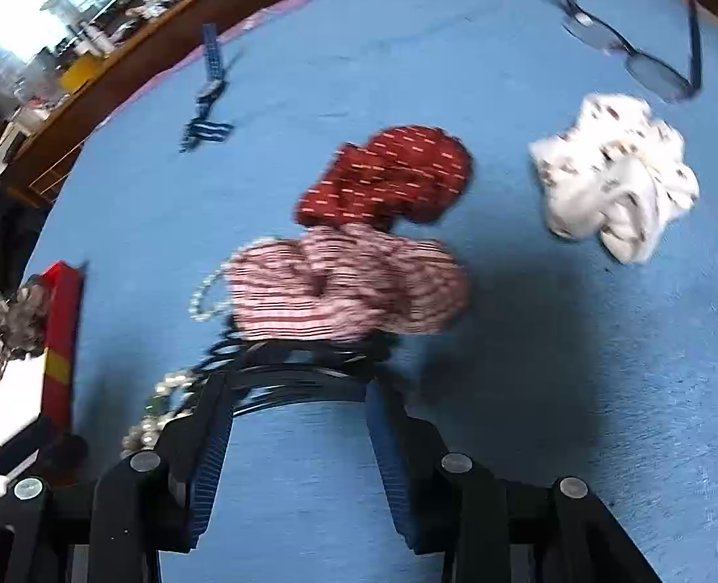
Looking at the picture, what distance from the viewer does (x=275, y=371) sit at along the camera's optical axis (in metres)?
0.164

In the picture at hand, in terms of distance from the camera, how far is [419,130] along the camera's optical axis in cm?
20.8

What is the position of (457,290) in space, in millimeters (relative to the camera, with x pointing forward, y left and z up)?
(166, -41, 0)

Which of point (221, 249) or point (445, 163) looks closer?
point (445, 163)

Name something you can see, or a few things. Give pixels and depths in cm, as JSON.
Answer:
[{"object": "red scrunchie", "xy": [391, 178], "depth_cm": 20.2}]

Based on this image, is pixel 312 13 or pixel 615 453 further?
pixel 312 13

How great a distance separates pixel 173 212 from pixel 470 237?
0.268 metres

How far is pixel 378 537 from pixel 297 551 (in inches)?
1.59

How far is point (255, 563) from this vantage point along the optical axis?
0.160 meters

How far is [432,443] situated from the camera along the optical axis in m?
0.088

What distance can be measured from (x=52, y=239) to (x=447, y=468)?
0.634m

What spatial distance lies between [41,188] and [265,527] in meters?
1.349

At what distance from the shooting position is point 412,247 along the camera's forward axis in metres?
0.172

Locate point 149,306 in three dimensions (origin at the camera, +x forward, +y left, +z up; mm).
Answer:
(287, 164, -13)

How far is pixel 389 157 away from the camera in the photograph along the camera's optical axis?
205 mm

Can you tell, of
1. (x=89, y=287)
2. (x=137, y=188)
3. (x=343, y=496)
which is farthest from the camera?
(x=137, y=188)

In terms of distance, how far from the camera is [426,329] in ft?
0.544

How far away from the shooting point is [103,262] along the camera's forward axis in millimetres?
356
